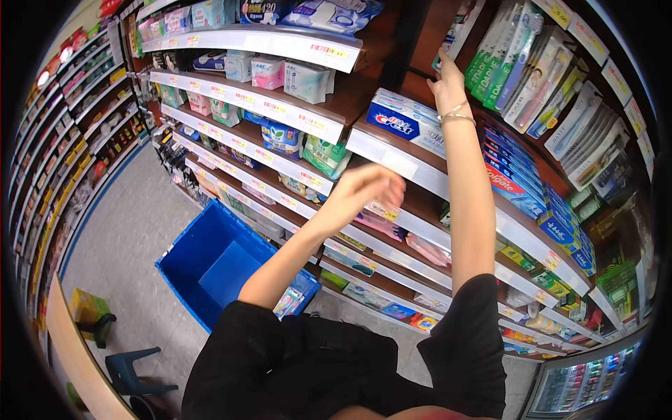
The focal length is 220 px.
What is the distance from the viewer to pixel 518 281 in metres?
0.44

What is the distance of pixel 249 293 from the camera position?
33.3 centimetres

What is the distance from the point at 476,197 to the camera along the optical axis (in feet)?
0.82

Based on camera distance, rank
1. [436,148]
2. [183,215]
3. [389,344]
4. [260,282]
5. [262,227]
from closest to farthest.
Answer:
[260,282]
[436,148]
[389,344]
[262,227]
[183,215]

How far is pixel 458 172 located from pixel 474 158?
3.3 centimetres

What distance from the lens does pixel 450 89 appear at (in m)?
0.26

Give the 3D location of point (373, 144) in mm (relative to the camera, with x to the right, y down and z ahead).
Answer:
(62, -112, 371)

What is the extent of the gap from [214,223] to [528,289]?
50.96 inches

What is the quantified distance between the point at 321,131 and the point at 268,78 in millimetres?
181

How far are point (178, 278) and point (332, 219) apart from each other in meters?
0.93

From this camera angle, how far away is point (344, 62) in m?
0.26

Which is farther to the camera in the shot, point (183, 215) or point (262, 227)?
point (183, 215)

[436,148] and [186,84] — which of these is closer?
[436,148]

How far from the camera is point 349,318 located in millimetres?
1313

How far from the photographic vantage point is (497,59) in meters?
0.20

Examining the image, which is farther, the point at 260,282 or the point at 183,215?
the point at 183,215

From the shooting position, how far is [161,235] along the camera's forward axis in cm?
134.9

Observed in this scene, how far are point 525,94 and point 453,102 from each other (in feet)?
0.52

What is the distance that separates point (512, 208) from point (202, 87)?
82.0 centimetres

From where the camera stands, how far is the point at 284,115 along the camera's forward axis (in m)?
0.41

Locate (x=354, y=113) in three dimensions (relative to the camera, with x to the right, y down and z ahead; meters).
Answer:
(0.032, -0.184, 0.393)

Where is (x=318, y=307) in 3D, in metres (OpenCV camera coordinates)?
(-0.129, 0.666, 1.333)

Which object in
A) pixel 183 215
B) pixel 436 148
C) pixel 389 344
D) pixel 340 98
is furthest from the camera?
pixel 183 215
